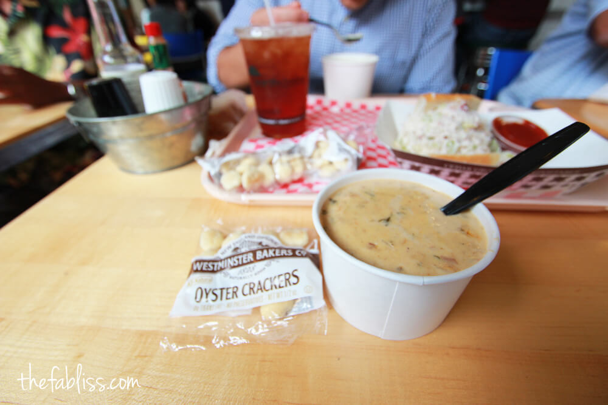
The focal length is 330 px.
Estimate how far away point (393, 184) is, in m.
0.244
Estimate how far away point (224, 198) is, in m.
0.312
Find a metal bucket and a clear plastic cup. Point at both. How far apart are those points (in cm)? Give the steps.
Metal bucket: pixel (149, 132), depth: about 32.5 cm
Clear plastic cup: pixel (278, 75), depth: about 36.6 cm
Offset in the image plane: about 14.4 cm
Depth offset = 36.6 - 32.5 = 4.1 cm
Total distance = sqrt(offset in the image plane^2 + depth offset^2) = sqrt(14.4^2 + 4.1^2) = 15.0 cm
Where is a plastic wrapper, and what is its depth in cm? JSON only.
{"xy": [249, 289], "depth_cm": 22.6}
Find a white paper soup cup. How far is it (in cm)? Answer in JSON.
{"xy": [394, 289], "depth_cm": 17.7}
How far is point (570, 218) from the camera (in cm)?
28.8
